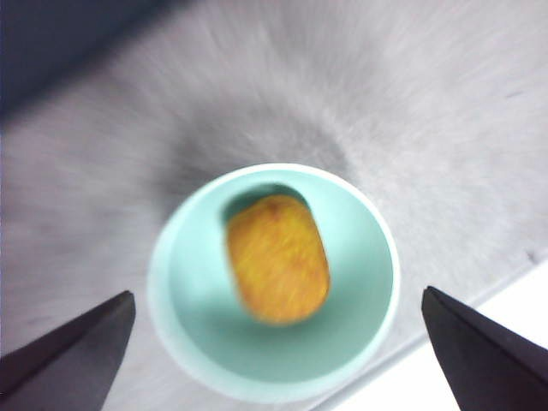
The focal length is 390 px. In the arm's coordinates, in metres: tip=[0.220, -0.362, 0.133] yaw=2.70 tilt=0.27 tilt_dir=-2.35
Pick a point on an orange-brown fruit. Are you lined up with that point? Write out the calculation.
Orange-brown fruit: pixel (276, 253)
Spot straight below the gripper: (270, 250)
Error right in the image ≈ 0.003 m
Error up in the image ≈ -0.002 m
Image right, in the arm's axes = (cos(yaw), sin(yaw)) = (cos(2.70), sin(2.70)) = (-0.904, 0.427)
Image up, in the arm's axes = (-sin(yaw), cos(yaw)) = (-0.427, -0.904)
Move = error right × image right + error up × image up = 0.003 × (-0.904, 0.427) + (-0.002) × (-0.427, -0.904) = (-0.002, 0.003) m
Target = tip + move = (0.220, -0.362) + (-0.002, 0.003) = (0.218, -0.359) m
Length of the move = √((-0.002)² + 0.003²) = 0.004 m
Lined up (within 0.02 m)? 0.004 < 0.02, so yes
